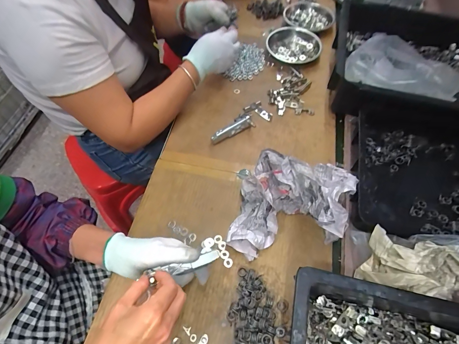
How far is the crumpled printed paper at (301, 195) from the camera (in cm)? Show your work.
Opposite edges: (241, 196), (348, 224)
Physical size ≈ 18.1 cm
Size in the image = √((348 - 241)² + (224 - 196)²) = 111 px
Focal length ≈ 260 px
Distance from the camera = focal length · physical size / size in the image = 260 · 18.1 / 111 = 42.4 cm
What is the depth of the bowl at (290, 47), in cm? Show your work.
Opposite edges: (265, 43), (322, 47)
Physical size ≈ 15.4 cm
Size in the image = √((322 - 265)² + (47 - 43)²) = 57 px
Distance from the camera = focal length · physical size / size in the image = 260 · 15.4 / 57 = 70.2 cm
